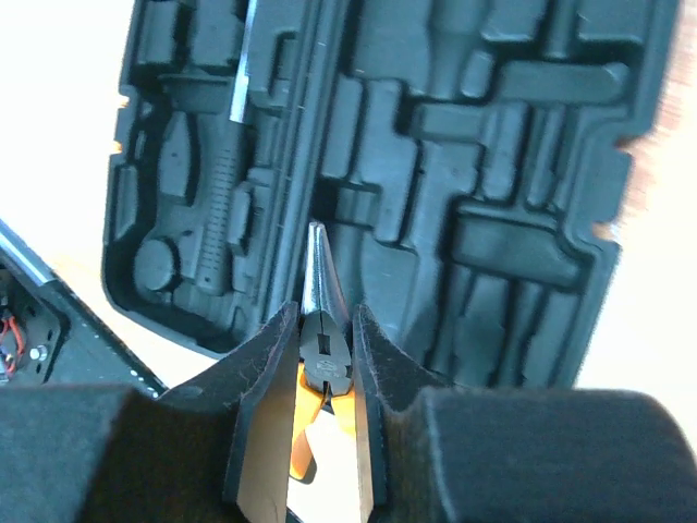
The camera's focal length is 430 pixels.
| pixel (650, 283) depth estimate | 17.9 centimetres |
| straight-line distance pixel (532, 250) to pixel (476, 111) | 6.9 centimetres |
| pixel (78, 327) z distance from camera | 35.7 centimetres |
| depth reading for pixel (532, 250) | 18.8 centimetres |
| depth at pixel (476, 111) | 19.6 centimetres |
